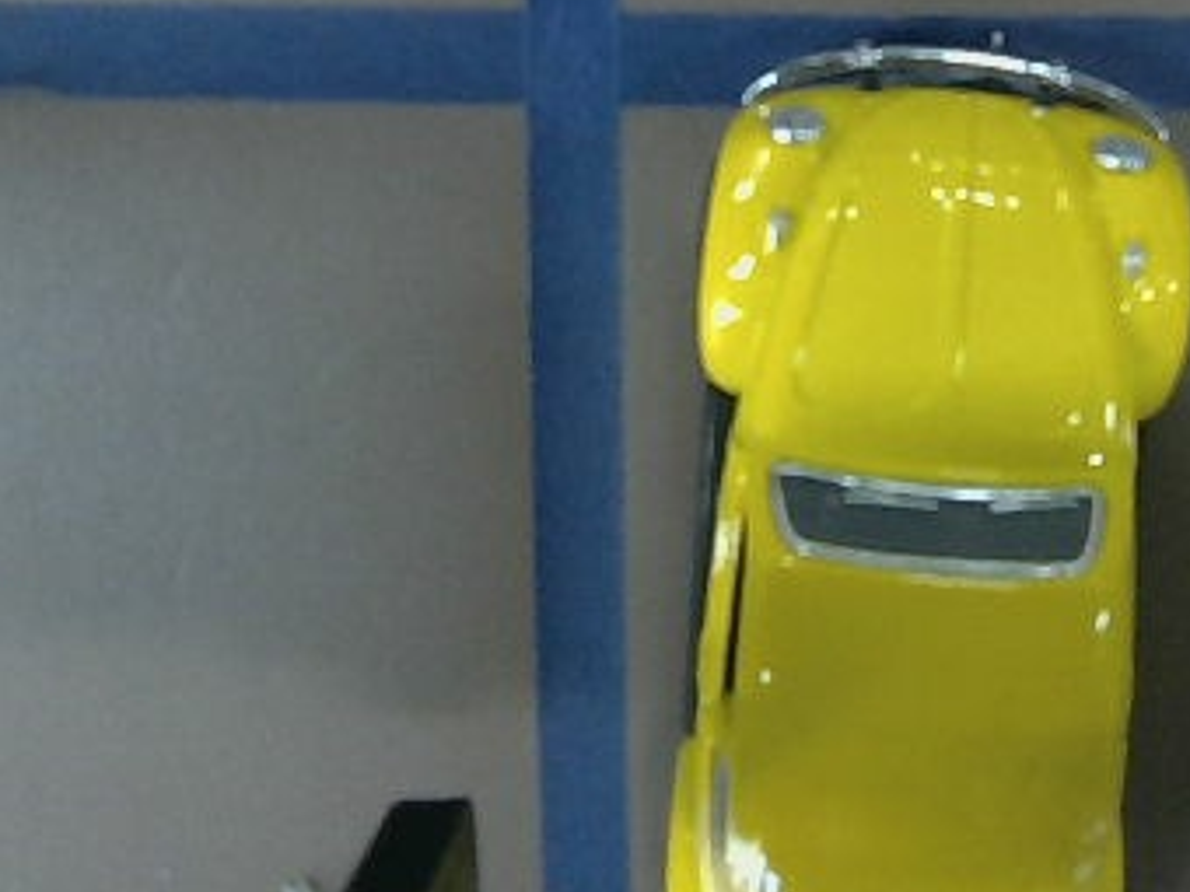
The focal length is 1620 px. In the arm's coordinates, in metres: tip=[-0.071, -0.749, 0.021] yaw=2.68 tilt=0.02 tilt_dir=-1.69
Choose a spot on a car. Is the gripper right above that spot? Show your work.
Car: pixel (946, 302)
Spot straight below the gripper: (961, 840)
Gap right in the picture ≈ -0.001 m
Gap up in the picture ≈ 0.054 m
Picture right, in the arm's axes = (cos(yaw), sin(yaw)) = (cos(2.68), sin(2.68)) = (-0.895, 0.445)
Picture up, in the arm's axes = (-sin(yaw), cos(yaw)) = (-0.445, -0.895)
Move = gap right · picture right + gap up · picture up = -0.001 · (-0.895, 0.445) + 0.054 · (-0.445, -0.895) = (-0.023, -0.049) m
Target = tip + move = (-0.071, -0.749) + (-0.023, -0.049) = (-0.094, -0.798) m
Distance to move = √((-0.023)² + (-0.049)²) = 0.054 m
Lined up (within 0.02 m)? 0.054 ≥ 0.02, so no
